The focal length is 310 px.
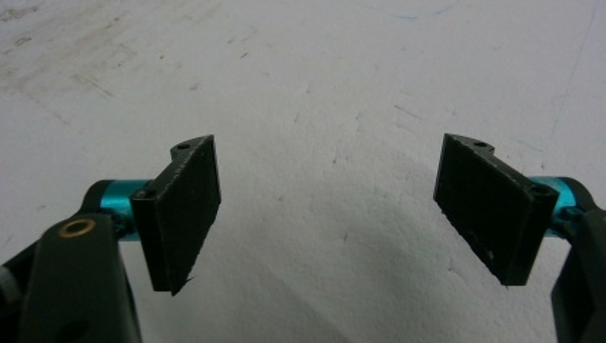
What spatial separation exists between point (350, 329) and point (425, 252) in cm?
3.7

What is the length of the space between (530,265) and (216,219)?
0.097 meters

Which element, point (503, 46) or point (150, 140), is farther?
point (503, 46)

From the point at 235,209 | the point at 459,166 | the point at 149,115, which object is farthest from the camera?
the point at 149,115

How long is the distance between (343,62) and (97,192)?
0.127 m

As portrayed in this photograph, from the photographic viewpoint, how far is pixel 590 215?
0.230 ft

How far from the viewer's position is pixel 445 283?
0.341ft

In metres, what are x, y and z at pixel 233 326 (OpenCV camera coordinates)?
(-0.022, 0.049, 0.098)

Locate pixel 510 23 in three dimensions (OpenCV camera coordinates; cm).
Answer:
(11.9, -8.5, 17.6)

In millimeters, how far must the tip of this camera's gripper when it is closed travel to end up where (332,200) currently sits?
10

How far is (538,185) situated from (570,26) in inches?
6.44

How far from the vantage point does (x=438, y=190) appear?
4.62 inches

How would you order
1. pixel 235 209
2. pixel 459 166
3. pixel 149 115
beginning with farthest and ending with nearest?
pixel 149 115 → pixel 235 209 → pixel 459 166

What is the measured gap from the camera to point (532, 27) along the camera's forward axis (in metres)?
0.174

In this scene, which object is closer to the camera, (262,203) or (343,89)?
(262,203)

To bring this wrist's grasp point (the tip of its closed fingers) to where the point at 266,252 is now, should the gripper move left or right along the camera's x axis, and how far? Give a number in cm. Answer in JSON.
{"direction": "left", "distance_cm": 2.2}

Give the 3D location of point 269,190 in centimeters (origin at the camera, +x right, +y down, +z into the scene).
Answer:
(-1.3, 0.8, 12.3)

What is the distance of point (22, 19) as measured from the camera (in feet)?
0.603

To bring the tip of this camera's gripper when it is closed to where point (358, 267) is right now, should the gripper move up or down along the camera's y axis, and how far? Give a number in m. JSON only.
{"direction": "down", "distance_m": 0.027}

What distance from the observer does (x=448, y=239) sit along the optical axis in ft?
0.367

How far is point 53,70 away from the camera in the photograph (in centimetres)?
16.0

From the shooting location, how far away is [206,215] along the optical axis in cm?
9.2

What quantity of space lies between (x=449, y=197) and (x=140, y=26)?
0.612 feet

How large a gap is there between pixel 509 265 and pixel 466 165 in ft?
0.094

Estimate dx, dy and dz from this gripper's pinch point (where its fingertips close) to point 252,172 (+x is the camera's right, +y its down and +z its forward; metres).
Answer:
(-0.029, -0.006, 0.015)

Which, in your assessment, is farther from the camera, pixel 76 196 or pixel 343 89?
pixel 343 89

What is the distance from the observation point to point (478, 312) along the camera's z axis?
0.326 ft
